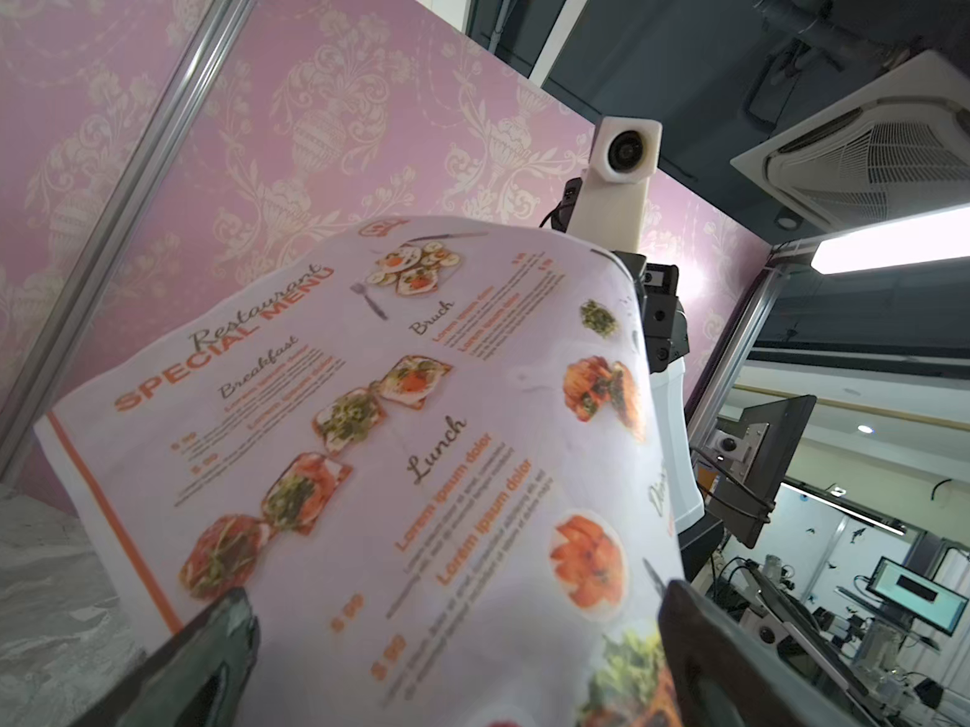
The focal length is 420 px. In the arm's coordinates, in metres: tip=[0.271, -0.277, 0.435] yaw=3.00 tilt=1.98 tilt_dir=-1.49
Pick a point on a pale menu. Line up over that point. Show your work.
Pale menu: pixel (377, 448)
Spot straight below the gripper: (430, 659)
Gap right in the image ≈ -0.035 m
Gap up in the image ≈ 0.041 m
Image right, in the arm's axes = (cos(yaw), sin(yaw)) = (cos(3.00), sin(3.00)) = (-0.990, 0.141)
Image up, in the arm's axes = (-sin(yaw), cos(yaw)) = (-0.141, -0.990)
Move = gap right × image right + gap up × image up = -0.035 × (-0.990, 0.141) + 0.041 × (-0.141, -0.990) = (0.029, -0.046) m
Goal = tip + move = (0.271, -0.277) + (0.029, -0.046) = (0.300, -0.323) m
Length of the move = √(0.029² + (-0.046)²) = 0.054 m
Lined up before moving (within 0.02 m)? 0.054 ≥ 0.02, so no
